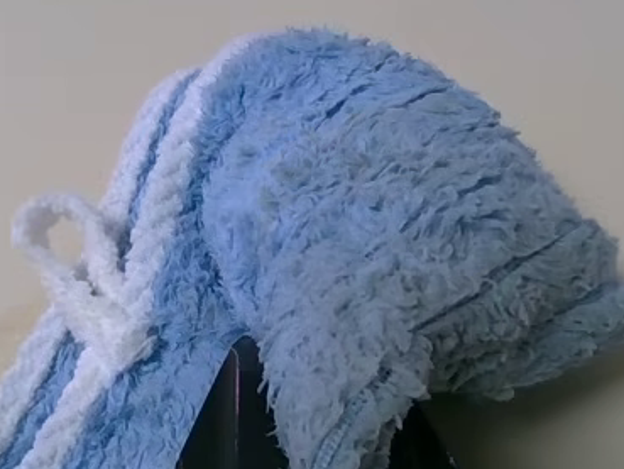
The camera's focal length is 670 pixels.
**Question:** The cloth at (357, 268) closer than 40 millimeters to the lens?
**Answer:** no

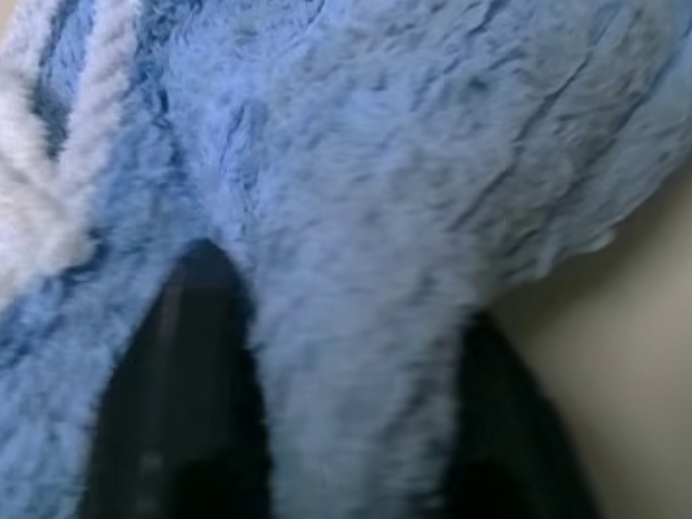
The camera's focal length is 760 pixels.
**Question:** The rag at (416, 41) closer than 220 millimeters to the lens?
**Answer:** yes

